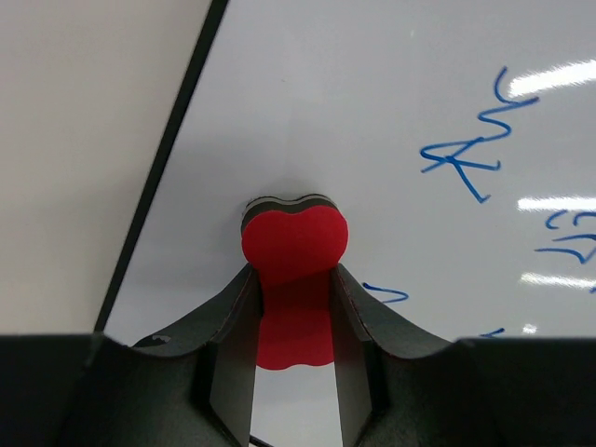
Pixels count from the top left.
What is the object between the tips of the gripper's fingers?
It is a red, bone-shaped object that looks like a whiteboard eraser.

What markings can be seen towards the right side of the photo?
There are handwritten squiggles and letter-like strokes in blue.

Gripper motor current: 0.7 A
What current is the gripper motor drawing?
0.7 A

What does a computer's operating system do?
It manages the computer's hardware and lets other programs run on it.

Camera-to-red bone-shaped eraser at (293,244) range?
12.7 centimetres.

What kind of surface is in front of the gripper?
A whiteboard

